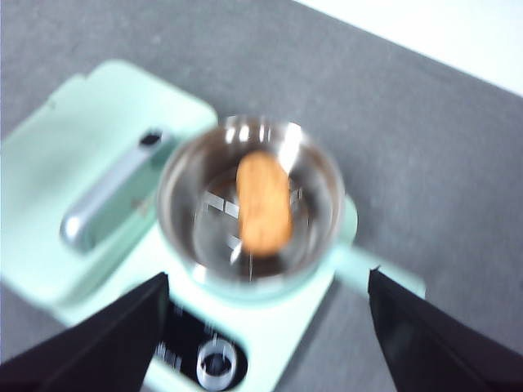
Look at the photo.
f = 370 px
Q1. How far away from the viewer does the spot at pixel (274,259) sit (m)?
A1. Approximately 0.311 m.

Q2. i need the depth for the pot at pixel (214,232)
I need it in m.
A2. Approximately 0.342 m.

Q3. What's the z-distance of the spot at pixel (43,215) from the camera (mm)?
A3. Approximately 343 mm.

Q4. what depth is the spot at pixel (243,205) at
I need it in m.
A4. Approximately 0.311 m.

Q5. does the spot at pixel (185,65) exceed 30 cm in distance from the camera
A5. Yes.

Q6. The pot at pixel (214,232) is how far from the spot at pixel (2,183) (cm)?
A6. Approximately 21.3 cm.

